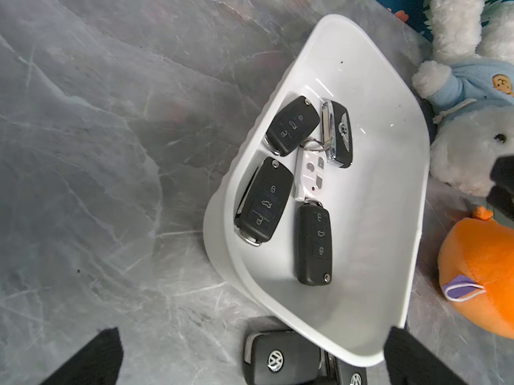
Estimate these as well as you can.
fingers to the white storage box at pixel <380, 202> forward along the gripper's pointing direction: 17.1 cm
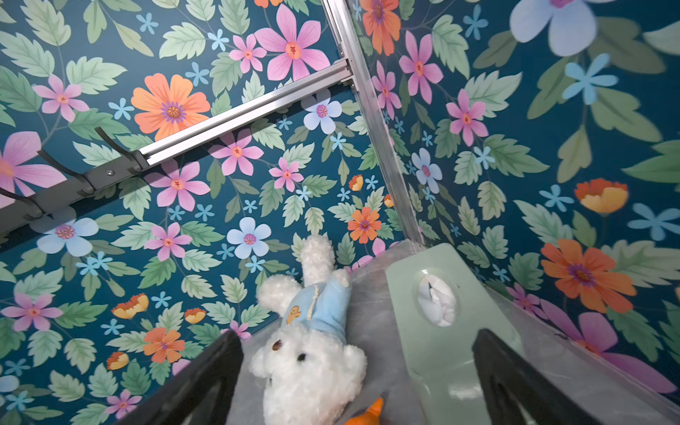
fingers to the white bunny at pixel <312, 353> forward along the gripper's pointing direction: 12.3 cm
